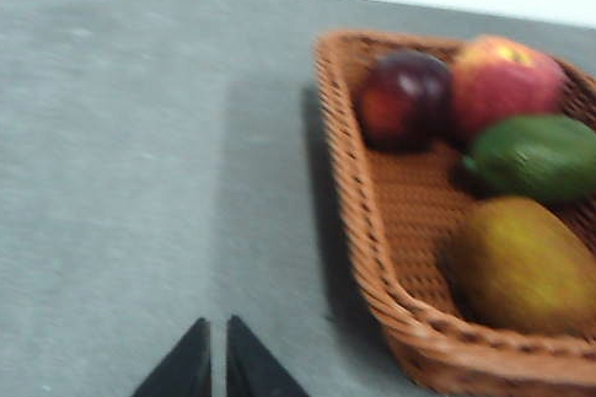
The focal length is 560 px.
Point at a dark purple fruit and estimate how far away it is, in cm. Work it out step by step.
Location: (406, 100)
Opposite edges: (402, 49), (402, 151)
Span in the image = 151 - 49 = 102 px
True span ≈ 6.7 cm
Depth = focal length × true span / span in the image = 560 × 6.7 / 102 = 36.8 cm
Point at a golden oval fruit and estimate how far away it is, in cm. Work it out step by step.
Location: (524, 263)
Opposite edges: (481, 320), (570, 231)
Span in the image = √((570 - 481)² + (320 - 231)²) = 126 px
True span ≈ 5.7 cm
Depth = focal length × true span / span in the image = 560 × 5.7 / 126 = 25.3 cm
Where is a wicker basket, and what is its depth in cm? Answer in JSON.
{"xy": [370, 261], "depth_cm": 22.2}
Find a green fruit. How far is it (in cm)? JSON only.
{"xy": [541, 156], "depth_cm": 31.5}
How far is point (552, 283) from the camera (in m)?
0.237
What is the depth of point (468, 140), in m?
0.378
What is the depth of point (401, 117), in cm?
35.8
